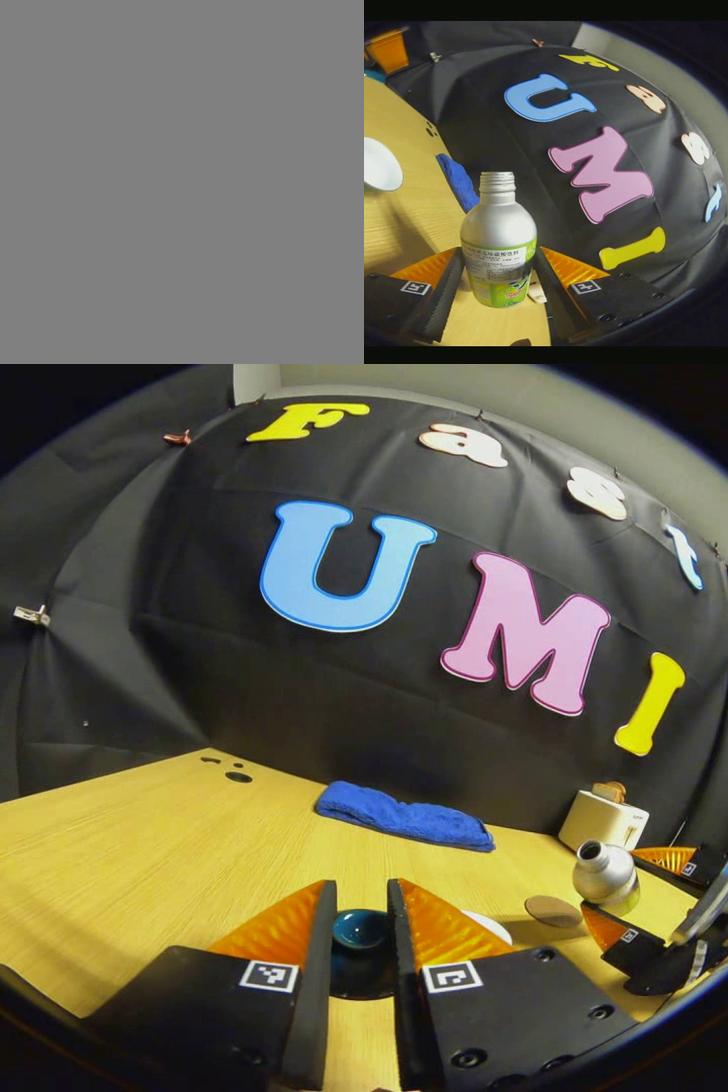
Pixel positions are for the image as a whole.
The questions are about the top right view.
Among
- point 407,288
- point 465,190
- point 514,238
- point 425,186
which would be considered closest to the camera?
point 407,288

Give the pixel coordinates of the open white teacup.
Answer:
[370, 165]

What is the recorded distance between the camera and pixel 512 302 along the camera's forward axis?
0.356 ft

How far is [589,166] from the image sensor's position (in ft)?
1.825

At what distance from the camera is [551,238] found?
0.548m

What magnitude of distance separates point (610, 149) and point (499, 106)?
1.527ft

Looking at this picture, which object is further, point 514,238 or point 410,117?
point 410,117

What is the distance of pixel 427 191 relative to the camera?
251 millimetres

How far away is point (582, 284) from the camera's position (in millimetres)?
74

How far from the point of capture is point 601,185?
1.816ft

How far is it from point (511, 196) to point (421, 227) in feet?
0.563

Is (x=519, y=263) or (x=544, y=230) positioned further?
(x=544, y=230)

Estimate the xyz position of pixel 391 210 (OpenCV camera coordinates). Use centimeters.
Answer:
(-19.0, 3.7, 12.7)

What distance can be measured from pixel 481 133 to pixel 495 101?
174 mm

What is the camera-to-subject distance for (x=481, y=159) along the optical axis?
559 millimetres

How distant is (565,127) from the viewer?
21.89 inches

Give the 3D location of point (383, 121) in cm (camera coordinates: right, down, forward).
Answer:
(-32.0, -17.1, 17.6)

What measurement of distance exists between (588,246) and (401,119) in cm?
76.8
